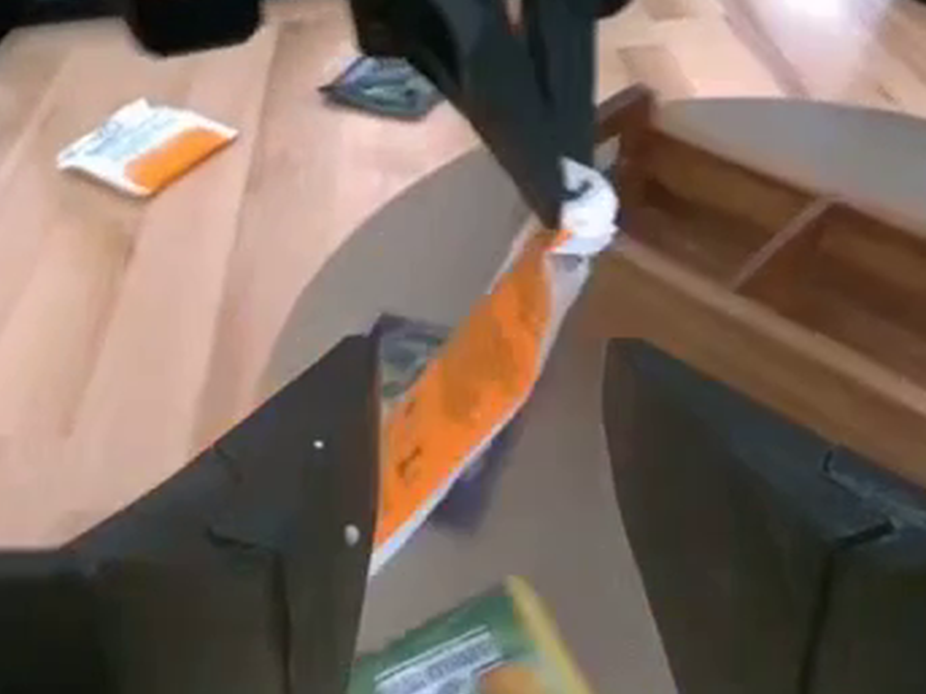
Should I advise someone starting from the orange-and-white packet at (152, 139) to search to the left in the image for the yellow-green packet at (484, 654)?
no

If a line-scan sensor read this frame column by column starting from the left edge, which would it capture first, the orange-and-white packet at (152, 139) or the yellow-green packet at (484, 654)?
the orange-and-white packet

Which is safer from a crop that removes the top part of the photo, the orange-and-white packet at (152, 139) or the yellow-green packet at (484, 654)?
the yellow-green packet

